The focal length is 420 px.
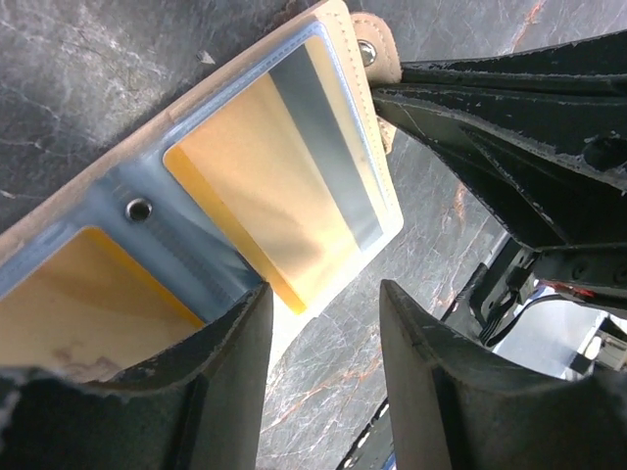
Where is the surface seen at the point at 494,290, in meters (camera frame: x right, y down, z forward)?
(0.124, 0.038, 0.286)

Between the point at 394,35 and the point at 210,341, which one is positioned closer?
the point at 210,341

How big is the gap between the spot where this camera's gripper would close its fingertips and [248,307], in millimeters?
41

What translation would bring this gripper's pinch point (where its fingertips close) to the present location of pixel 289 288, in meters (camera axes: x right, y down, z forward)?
(-0.012, 0.000, 0.003)

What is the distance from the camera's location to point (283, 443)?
205 mm

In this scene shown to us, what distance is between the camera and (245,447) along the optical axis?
0.103m

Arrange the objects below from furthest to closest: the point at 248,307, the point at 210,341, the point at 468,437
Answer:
the point at 248,307, the point at 210,341, the point at 468,437

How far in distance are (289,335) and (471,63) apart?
0.115 meters

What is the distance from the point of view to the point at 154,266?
11.5cm

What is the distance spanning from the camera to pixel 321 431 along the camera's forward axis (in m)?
0.225

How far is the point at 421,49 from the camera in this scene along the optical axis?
0.522 ft

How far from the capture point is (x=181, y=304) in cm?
12.5

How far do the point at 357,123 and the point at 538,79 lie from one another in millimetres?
55

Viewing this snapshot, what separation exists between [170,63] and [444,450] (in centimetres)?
10.2

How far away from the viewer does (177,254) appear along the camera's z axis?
0.118 metres

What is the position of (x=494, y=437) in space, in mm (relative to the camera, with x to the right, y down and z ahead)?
(22, 25, 51)

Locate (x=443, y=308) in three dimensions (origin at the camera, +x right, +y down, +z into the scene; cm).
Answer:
(8.2, 4.7, 26.4)

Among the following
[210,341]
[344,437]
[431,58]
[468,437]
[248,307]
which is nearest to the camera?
[468,437]

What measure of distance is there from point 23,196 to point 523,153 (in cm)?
12.8

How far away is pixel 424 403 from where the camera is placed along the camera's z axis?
0.268ft

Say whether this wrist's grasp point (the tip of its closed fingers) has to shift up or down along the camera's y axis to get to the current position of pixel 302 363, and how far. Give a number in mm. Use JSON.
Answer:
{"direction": "down", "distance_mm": 38}

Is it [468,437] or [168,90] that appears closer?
[468,437]

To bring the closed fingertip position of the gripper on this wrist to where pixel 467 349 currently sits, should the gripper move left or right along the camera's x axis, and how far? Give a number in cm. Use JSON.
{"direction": "right", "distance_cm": 2.8}

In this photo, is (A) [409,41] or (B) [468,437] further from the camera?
(A) [409,41]

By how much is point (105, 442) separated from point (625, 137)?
105mm

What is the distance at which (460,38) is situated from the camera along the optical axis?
172 mm

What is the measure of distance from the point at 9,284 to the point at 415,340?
8.9 cm
